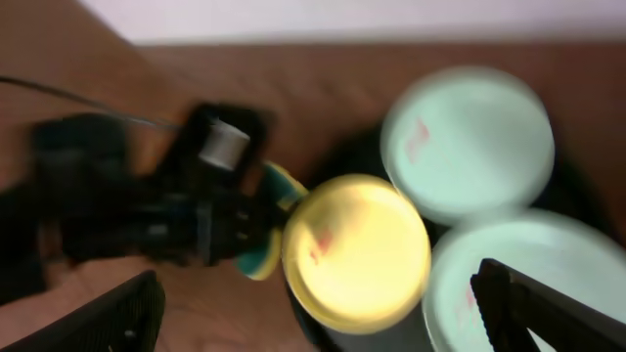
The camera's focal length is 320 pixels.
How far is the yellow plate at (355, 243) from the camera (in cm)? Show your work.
Physical size ≈ 18.3 cm
Opposite edges: (304, 308), (410, 202)
Apparent size = √((410 − 304)² + (308 − 202)²) = 150 px
Depth = focal length × physical size ÷ apparent size = 320 × 18.3 ÷ 150 = 39.0 cm
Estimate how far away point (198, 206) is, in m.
0.27
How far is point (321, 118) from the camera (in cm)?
51.3
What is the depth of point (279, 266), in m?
0.44
